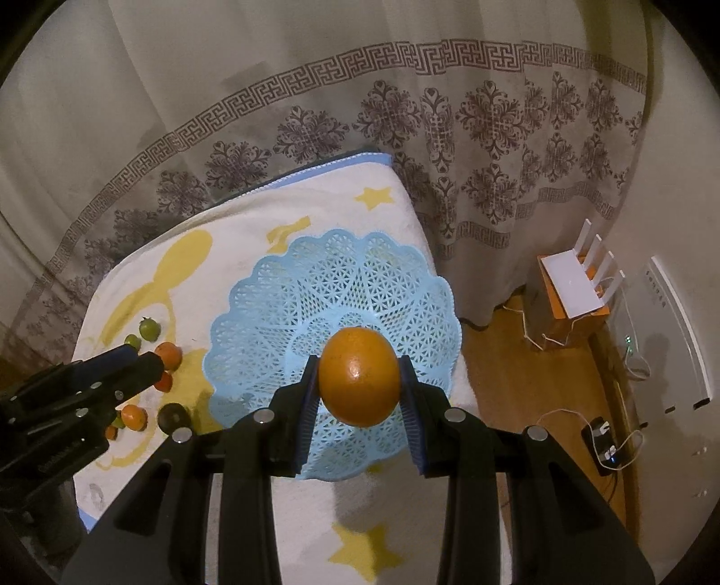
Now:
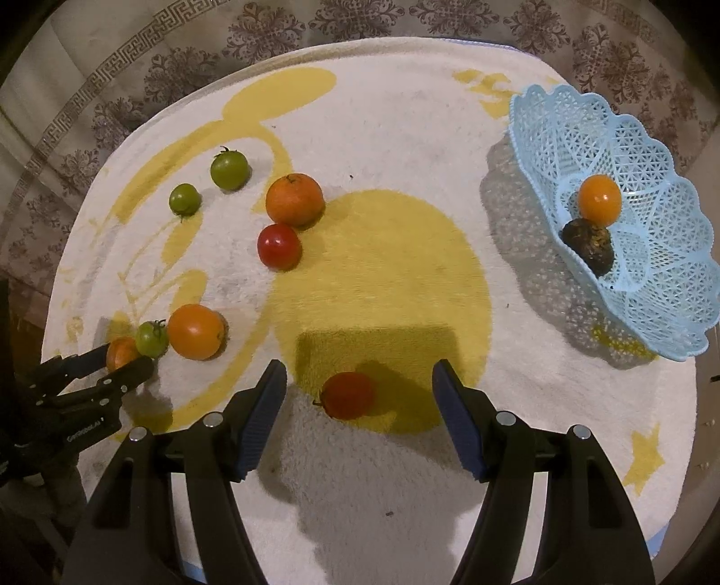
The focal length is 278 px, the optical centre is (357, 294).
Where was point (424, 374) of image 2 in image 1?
hidden
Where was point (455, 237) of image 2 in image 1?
hidden
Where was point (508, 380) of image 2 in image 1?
hidden
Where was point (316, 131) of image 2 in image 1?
[188, 302]
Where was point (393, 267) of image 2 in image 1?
[200, 394]
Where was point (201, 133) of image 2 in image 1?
[144, 290]
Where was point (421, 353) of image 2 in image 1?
hidden
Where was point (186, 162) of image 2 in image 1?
[136, 313]
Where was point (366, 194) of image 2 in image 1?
[198, 351]
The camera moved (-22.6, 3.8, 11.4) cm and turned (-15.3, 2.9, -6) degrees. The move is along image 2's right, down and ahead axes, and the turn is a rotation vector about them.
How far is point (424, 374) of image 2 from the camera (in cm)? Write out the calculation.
Match in image 1: hidden, so can't triangulate
Depth ≈ 14.4 cm
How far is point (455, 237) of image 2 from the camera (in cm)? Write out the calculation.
Match in image 1: hidden, so can't triangulate
Depth ≈ 16.4 cm
